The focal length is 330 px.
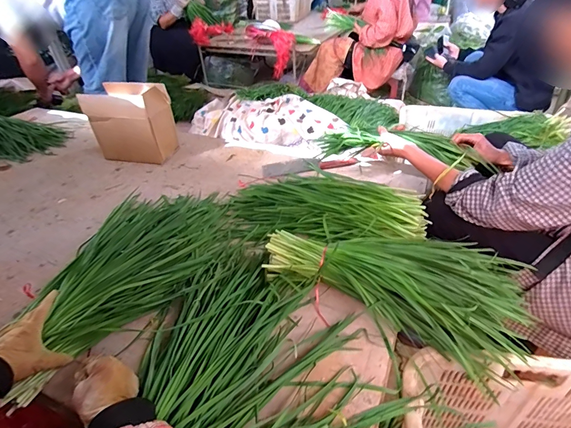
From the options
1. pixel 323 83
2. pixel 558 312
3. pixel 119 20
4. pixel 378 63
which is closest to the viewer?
pixel 558 312

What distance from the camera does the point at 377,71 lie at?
202.3cm

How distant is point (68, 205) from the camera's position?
985 mm

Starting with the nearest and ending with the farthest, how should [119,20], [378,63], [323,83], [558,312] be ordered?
[558,312] → [119,20] → [378,63] → [323,83]

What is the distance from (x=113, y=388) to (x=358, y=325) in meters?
0.38

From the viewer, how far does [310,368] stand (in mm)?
537

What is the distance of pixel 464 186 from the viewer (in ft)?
2.30

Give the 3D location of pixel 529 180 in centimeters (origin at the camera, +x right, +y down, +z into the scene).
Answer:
(46.5, -6.4, 61.0)

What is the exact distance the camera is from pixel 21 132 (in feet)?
4.30

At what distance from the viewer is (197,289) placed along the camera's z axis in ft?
2.16

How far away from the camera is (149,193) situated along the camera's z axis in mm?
991

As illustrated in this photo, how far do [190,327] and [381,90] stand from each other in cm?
210.1

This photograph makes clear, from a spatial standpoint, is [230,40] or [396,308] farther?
[230,40]

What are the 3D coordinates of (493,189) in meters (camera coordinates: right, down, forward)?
(0.427, -0.049, 0.663)

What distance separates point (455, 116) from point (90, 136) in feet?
5.06

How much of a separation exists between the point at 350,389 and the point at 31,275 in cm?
72.2

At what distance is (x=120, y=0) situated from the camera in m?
1.46

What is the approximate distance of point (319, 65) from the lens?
2202 mm

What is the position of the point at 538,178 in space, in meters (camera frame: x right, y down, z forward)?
(0.473, -0.066, 0.597)

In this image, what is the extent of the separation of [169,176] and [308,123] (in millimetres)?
778

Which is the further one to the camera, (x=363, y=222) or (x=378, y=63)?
(x=378, y=63)

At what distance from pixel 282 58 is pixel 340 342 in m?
2.05

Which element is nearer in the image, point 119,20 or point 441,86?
point 119,20
